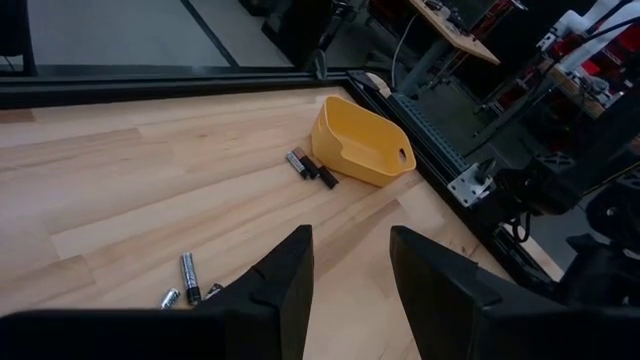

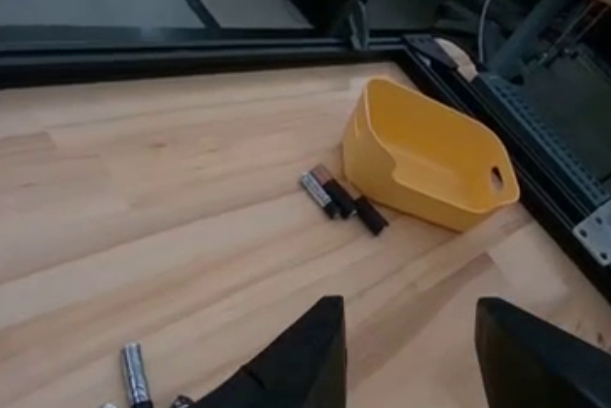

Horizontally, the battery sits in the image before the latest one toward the left.
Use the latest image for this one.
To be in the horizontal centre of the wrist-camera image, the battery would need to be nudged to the right.
